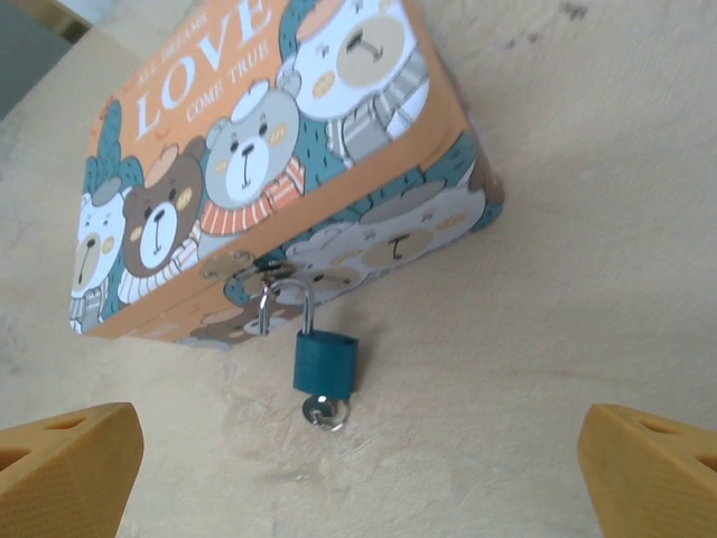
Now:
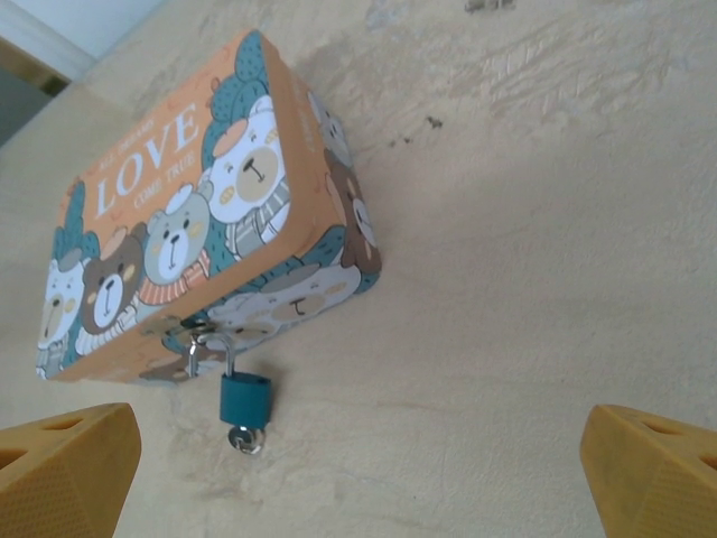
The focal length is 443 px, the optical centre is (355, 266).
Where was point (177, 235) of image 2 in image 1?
[251, 146]
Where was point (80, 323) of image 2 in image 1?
[122, 265]
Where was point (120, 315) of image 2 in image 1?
[175, 252]
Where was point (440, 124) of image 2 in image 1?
[583, 13]
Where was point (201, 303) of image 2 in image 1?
[284, 233]
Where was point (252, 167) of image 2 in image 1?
[361, 43]
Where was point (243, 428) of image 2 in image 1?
[322, 399]
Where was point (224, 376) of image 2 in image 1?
[300, 334]
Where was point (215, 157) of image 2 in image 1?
[300, 41]
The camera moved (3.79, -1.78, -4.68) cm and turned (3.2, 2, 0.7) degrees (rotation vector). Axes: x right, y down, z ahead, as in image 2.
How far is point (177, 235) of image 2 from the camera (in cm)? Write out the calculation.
Match in image 1: (251, 146)
Lens distortion: small
Without the rotation = (251, 146) rotated by (-3.2, -2, -0.7) degrees = (235, 173)
Shift in y = 173 - 235 = -62 px
Pixels from centre = 173 - 266 = -93 px
Depth = (focal length * move down - pixels from centre * move ahead) / shift = (443 * (-1.78) - (-93) * (-4.68)) / (-62) = (-788.54 - 435.24) / (-62) = -1223.78 / (-62) = 19.7 cm
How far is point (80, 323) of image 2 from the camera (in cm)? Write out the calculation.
Match in image 1: (122, 265)
Lens distortion: small
Without the rotation = (122, 265) rotated by (-3.2, -2, -0.7) degrees = (102, 293)
Shift in y = 293 - 323 = -30 px
Pixels from centre = 293 - 266 = 27 px
Depth = (focal length * move down - pixels from centre * move ahead) / shift = (443 * (-1.78) - 27 * (-4.68)) / (-30) = (-788.54 - (-126.36)) / (-30) = -662.18 / (-30) = 22.1 cm
